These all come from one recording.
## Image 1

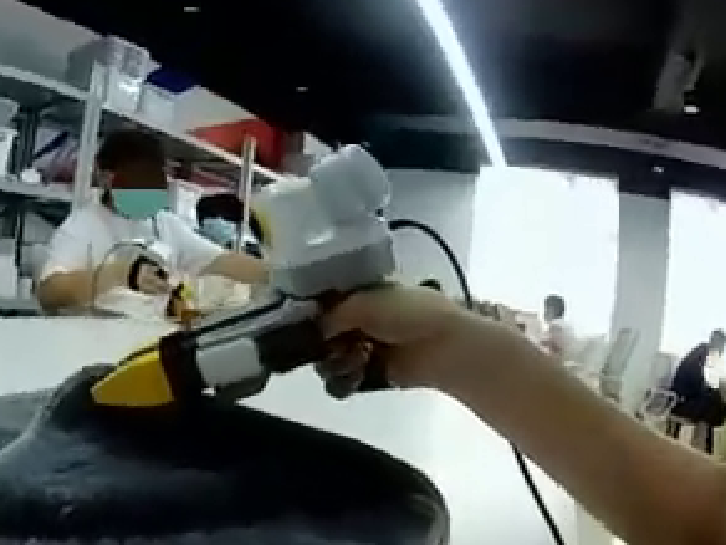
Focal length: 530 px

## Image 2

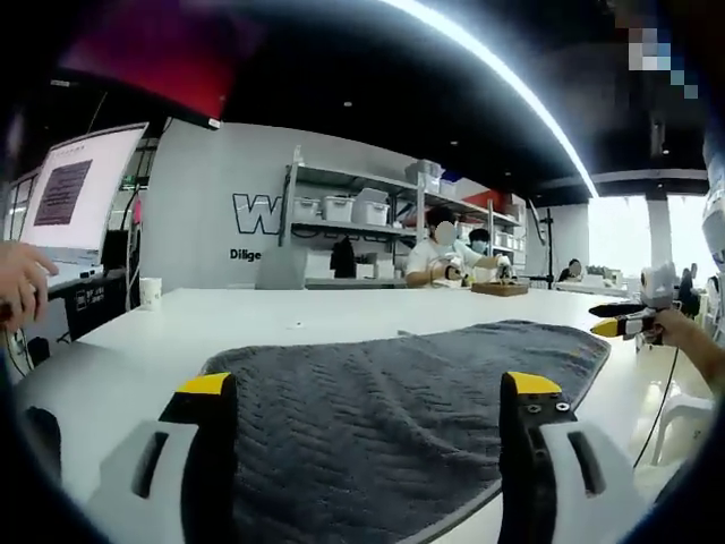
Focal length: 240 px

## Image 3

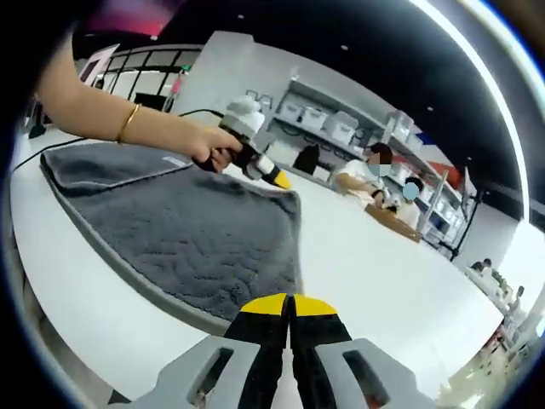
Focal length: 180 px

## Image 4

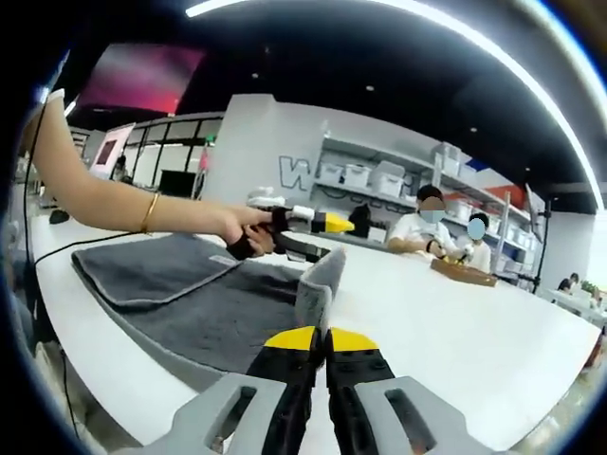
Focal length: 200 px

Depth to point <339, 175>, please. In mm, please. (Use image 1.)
294 mm

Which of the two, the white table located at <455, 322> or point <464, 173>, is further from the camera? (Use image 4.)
point <464, 173>

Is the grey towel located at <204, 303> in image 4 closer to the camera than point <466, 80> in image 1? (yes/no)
yes

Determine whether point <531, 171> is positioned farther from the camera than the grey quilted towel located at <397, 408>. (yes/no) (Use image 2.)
yes

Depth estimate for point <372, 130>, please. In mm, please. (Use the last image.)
2998 mm

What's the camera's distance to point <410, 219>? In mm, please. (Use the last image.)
1548 mm

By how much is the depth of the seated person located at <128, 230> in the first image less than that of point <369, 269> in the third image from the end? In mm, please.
1399 mm

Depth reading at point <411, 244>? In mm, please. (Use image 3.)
718 mm

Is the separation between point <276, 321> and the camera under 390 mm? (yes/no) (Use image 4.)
yes

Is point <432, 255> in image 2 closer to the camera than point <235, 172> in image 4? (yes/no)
yes

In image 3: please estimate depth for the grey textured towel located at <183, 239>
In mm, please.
146 mm

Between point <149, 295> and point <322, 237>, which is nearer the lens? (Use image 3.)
point <149, 295>

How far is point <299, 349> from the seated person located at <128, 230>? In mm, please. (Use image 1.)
1694 mm

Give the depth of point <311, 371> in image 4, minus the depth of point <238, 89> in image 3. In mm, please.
-2514 mm

